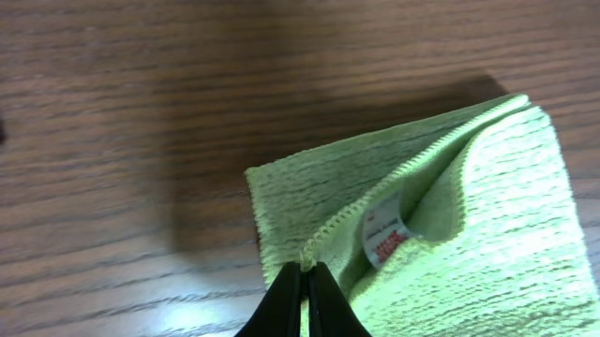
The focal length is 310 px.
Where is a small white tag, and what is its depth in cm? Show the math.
Location: (386, 232)
Endpoints: (363, 238), (403, 224)
Apparent span = sqrt((403 - 363)^2 + (238 - 224)^2) = 42 px
Actual span: about 1.8 cm
Distance from the camera = focal length * actual span / apparent span = 310 * 1.8 / 42 = 13.3 cm
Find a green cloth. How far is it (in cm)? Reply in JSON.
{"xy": [488, 277], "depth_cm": 14.1}
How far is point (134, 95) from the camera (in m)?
0.129
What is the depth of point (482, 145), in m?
0.141
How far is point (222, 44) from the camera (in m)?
0.136
